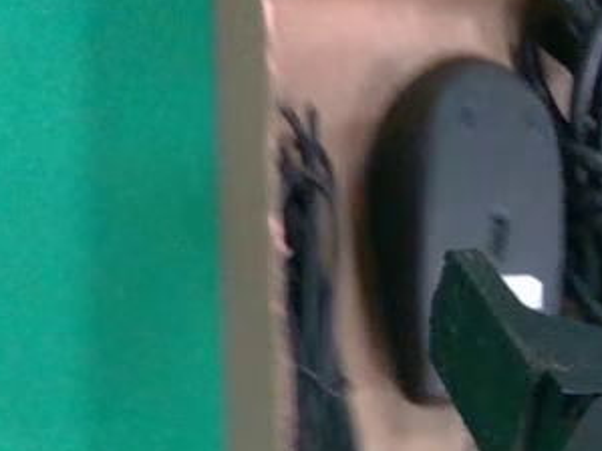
**Point to a mouse, then give the depth in centimetres.**
(468, 206), 28 cm

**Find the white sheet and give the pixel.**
Not visible.

